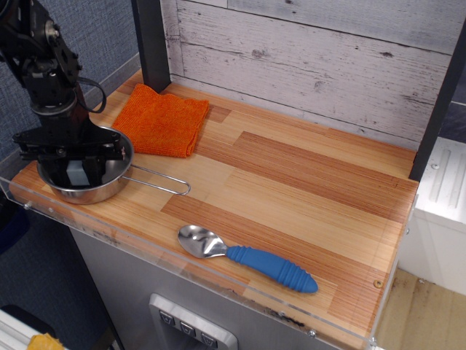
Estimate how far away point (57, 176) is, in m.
0.45
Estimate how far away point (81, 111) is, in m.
0.43
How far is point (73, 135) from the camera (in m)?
0.42
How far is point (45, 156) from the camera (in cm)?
43.3
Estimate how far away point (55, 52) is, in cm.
35.1
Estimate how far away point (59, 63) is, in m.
0.36
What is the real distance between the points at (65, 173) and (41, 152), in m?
0.04
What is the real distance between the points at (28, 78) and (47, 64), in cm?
2.0
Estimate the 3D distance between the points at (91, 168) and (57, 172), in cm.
3.7
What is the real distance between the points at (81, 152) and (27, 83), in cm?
9.1
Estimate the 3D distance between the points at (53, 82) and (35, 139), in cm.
8.2
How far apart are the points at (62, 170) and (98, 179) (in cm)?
4.2
